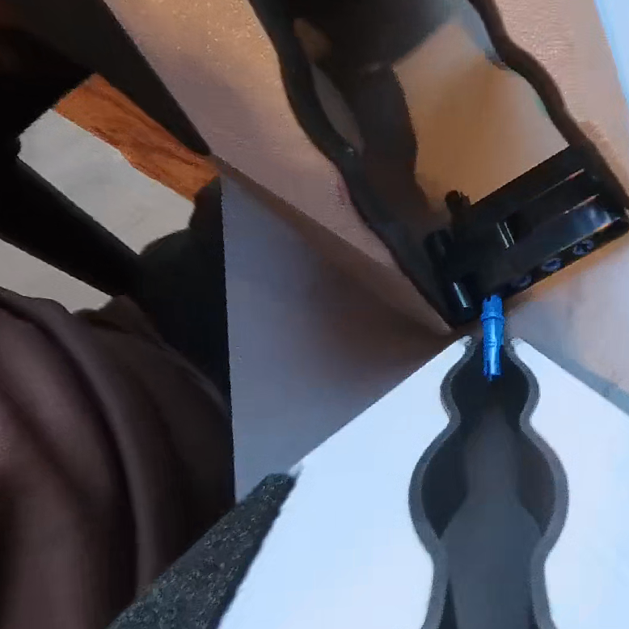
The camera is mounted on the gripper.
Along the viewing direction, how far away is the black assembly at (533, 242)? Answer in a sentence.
It's about 14.9 cm away.
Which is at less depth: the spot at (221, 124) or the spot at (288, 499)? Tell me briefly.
Going with the spot at (288, 499).
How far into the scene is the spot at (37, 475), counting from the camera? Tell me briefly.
Approximately 22.8 cm.
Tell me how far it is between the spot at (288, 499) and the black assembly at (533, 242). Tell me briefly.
About 9.0 cm apart.
